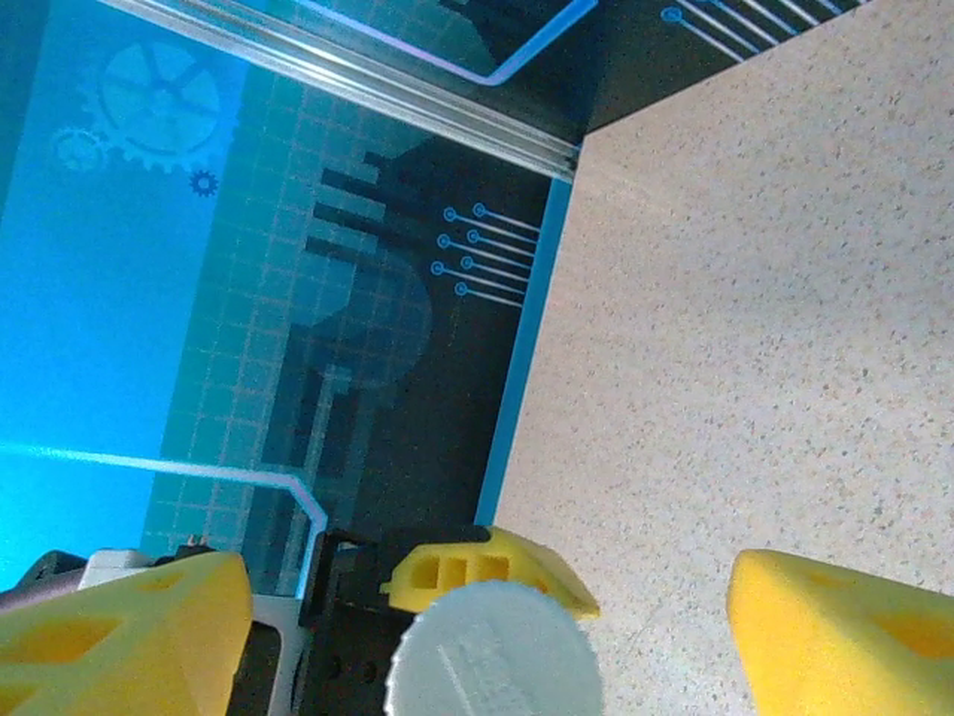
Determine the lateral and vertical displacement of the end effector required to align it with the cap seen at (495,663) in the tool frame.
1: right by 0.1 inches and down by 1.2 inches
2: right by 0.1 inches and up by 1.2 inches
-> 1: right by 0.1 inches and down by 1.2 inches
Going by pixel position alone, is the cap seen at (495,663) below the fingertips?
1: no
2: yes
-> 2: yes
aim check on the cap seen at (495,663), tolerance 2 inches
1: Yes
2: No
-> 1: Yes
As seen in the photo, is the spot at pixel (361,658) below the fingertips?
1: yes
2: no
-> 1: yes
